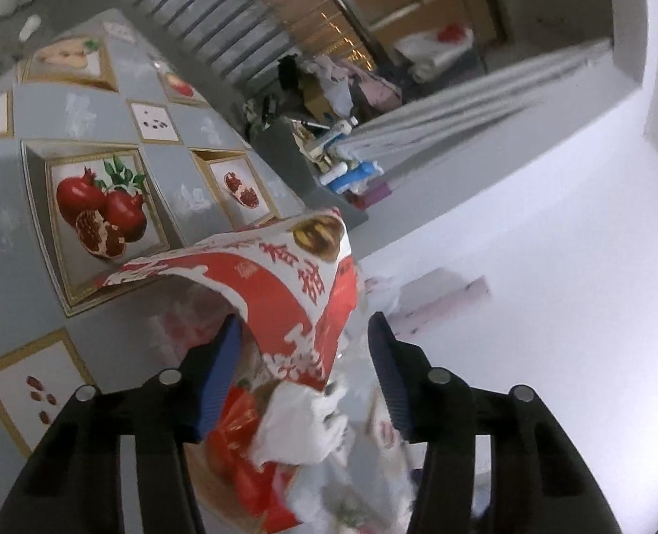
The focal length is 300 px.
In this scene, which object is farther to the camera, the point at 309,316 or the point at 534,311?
the point at 534,311

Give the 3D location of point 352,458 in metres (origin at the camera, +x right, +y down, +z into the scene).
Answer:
(0.031, 0.230, 0.305)

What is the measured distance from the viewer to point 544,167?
3.997ft

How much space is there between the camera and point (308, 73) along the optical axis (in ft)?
4.802

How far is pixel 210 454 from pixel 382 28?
2680 mm

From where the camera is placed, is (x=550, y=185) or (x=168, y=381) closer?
(x=168, y=381)

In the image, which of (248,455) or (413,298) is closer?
(248,455)

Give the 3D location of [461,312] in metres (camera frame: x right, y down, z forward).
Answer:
(0.763, 0.271, 1.588)

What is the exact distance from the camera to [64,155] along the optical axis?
0.148 m

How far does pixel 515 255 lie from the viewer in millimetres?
1645

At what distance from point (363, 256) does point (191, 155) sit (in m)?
1.275

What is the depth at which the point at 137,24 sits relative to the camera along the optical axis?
3.397 feet

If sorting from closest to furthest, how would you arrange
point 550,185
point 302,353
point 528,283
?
point 302,353, point 550,185, point 528,283

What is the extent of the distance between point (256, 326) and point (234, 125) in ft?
5.906

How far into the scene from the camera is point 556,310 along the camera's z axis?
1.404 metres

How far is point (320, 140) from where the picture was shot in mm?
1014

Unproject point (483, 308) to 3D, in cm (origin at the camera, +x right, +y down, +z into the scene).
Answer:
(94.8, 26.3, 165.5)

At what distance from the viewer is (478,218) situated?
1480 mm

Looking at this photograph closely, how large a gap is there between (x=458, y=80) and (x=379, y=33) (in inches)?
32.47

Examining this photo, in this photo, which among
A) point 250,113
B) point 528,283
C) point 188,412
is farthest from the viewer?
point 250,113

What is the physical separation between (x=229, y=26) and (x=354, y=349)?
2.164 meters

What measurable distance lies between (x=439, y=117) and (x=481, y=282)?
3.021ft

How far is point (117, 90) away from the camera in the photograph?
0.720 feet
